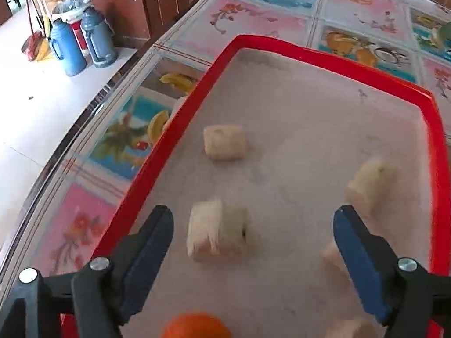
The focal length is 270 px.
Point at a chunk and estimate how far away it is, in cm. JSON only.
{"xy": [218, 233], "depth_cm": 13.0}
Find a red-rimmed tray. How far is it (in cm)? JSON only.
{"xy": [438, 143], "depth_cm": 18.6}
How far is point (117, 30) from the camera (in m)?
1.38
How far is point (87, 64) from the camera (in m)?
1.38
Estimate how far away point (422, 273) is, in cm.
6.4
